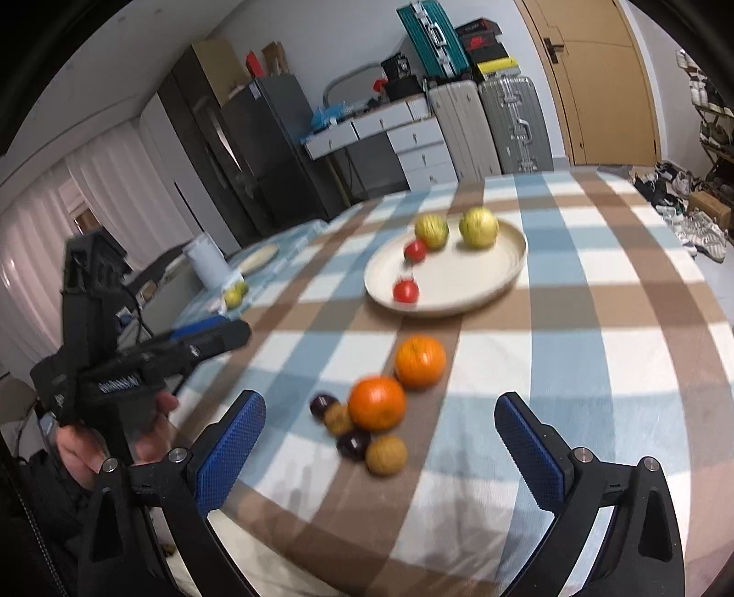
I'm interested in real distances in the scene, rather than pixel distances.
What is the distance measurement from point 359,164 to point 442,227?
2.245 metres

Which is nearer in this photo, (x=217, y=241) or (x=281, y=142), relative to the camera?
(x=281, y=142)

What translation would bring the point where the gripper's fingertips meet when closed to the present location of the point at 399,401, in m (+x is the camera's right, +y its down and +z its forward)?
(0.013, 0.022, 0.064)

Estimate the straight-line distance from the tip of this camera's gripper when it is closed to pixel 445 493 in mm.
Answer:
89

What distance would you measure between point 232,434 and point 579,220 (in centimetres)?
44.3

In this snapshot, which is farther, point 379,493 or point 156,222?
point 156,222

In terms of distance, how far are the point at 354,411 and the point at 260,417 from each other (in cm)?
9.4

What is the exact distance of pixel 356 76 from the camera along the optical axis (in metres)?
1.603

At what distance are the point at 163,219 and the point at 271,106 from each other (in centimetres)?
211.9

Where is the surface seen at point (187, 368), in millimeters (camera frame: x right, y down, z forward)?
(-110, 29, 132)

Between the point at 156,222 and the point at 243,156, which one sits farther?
the point at 156,222

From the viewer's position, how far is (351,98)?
1.766 metres

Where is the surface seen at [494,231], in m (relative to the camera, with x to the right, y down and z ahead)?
(0.139, -0.104, 0.310)

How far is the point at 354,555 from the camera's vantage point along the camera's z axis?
13.6 cm

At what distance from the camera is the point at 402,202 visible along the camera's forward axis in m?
0.605

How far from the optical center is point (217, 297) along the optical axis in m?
0.946

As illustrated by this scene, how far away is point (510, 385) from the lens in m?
0.193

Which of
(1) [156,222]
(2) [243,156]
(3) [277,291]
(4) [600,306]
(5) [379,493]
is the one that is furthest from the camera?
(1) [156,222]

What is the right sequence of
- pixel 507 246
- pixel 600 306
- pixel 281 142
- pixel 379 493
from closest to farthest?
pixel 379 493 < pixel 600 306 < pixel 507 246 < pixel 281 142

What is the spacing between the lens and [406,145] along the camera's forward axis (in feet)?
5.225

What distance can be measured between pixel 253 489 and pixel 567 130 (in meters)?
2.530

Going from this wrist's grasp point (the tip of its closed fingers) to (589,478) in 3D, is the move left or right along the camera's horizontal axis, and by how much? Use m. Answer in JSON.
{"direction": "right", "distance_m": 0.057}

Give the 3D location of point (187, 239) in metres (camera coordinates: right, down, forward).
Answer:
(-2.444, -1.001, 2.862)

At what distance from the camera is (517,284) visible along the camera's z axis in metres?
0.270

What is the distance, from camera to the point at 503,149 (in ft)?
4.531

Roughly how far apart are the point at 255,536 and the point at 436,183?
197.5 centimetres

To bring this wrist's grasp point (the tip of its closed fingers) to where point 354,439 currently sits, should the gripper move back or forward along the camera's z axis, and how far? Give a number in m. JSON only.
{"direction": "forward", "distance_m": 0.058}
